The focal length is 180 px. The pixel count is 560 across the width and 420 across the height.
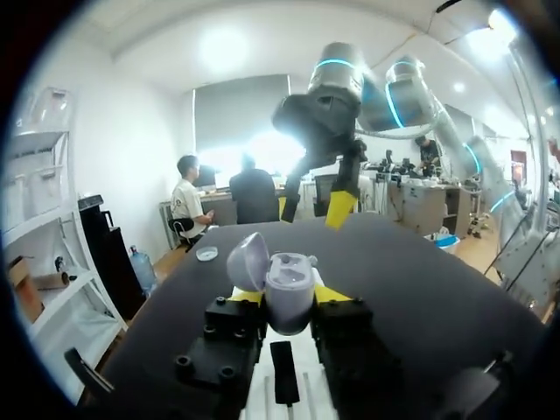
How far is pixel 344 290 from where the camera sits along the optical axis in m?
0.281

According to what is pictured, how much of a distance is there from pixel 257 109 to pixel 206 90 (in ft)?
3.240

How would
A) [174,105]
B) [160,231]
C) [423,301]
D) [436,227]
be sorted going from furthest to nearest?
[174,105] > [160,231] > [436,227] > [423,301]

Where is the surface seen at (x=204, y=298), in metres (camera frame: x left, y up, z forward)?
(0.149, -0.151, 0.279)

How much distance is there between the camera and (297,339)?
7.32 inches

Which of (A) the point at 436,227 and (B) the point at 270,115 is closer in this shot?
(A) the point at 436,227

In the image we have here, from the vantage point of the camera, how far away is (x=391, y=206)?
6.999 ft

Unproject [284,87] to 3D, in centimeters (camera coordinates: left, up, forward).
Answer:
(5.4, 195.9, 235.4)

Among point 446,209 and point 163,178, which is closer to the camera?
point 446,209

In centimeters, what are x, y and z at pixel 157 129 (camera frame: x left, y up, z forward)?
(181.7, 116.5, 187.3)

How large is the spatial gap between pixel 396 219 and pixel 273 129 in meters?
2.128

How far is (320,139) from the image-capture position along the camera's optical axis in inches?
8.38

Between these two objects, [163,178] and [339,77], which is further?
[163,178]

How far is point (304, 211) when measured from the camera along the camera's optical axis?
9.178 ft

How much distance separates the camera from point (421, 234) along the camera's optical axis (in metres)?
1.580

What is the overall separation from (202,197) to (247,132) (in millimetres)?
1182

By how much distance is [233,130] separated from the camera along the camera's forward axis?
2.498 m

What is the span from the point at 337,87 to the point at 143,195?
2340 mm

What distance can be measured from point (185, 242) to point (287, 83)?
8.598ft

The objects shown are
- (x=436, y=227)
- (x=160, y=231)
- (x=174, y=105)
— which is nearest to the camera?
(x=436, y=227)

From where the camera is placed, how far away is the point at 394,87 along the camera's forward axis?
0.232 m

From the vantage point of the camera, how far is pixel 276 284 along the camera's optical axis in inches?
3.24

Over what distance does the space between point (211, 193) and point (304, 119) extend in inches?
89.22
